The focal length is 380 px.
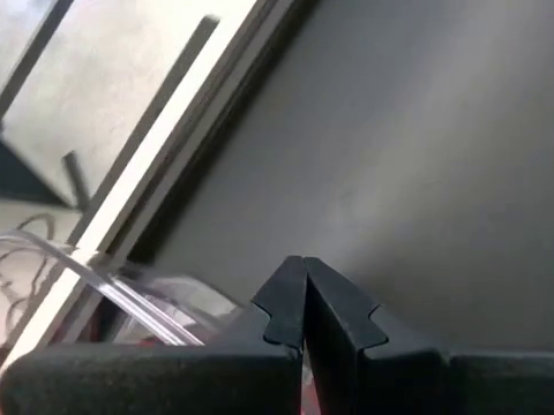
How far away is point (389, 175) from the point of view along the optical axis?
183mm

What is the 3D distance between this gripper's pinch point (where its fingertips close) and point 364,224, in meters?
0.081

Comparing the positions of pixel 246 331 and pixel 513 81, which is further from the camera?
pixel 513 81

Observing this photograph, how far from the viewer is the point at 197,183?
0.666 ft

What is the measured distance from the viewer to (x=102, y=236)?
0.618 feet

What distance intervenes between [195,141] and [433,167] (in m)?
0.119

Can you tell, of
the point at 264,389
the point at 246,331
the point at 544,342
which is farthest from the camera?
the point at 544,342

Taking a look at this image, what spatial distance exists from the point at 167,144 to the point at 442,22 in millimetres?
149

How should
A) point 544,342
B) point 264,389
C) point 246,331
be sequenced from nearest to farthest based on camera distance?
point 264,389, point 246,331, point 544,342

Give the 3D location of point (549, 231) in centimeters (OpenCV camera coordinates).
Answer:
(11.9, 1.0, 16.5)

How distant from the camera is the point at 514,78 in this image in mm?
175

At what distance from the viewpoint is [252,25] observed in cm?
19.0

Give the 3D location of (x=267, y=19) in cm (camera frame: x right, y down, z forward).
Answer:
(-0.5, -9.7, 19.3)

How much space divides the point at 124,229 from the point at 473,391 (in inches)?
7.40

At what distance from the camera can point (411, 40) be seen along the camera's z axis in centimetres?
18.8

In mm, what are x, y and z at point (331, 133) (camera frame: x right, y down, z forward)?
(28, -38, 191)

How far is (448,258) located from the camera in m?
0.172

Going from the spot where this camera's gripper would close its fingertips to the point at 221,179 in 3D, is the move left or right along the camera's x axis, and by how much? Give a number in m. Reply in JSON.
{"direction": "left", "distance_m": 0.038}

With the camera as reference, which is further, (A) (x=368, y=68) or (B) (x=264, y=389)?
(A) (x=368, y=68)

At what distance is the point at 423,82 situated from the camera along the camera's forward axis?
0.605 ft

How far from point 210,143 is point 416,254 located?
0.392 ft

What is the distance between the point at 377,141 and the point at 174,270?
0.410ft

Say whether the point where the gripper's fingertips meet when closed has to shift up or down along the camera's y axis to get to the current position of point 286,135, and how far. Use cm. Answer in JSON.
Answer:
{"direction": "up", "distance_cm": 5.8}

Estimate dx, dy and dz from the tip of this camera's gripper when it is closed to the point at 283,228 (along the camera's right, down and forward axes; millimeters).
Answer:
(-5, -9, 81)

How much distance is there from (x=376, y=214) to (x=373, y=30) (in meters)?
0.095

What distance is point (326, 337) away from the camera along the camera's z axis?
7.9 cm

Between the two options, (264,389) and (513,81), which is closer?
(264,389)
